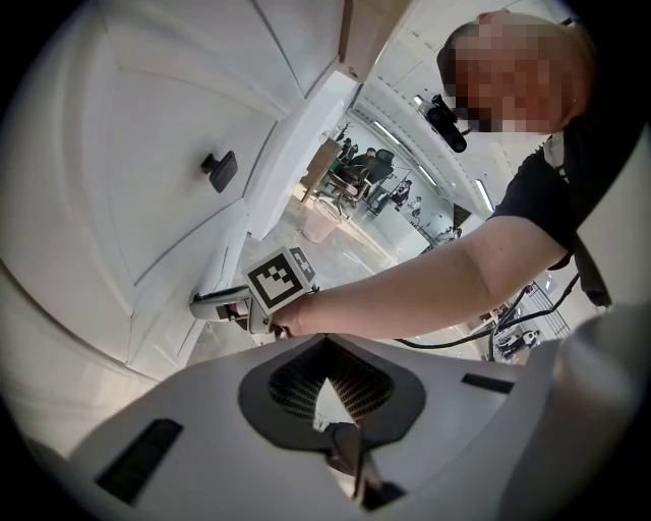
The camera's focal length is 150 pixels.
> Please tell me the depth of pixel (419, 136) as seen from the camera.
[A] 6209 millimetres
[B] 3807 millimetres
[B]
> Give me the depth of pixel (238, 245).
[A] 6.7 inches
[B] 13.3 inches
[B]
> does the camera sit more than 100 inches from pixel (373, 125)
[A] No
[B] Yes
[B]
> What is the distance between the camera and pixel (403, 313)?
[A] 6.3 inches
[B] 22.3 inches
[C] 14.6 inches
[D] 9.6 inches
[A]
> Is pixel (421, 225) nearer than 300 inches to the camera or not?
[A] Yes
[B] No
[A]
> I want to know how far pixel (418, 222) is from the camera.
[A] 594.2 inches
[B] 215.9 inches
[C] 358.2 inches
[B]
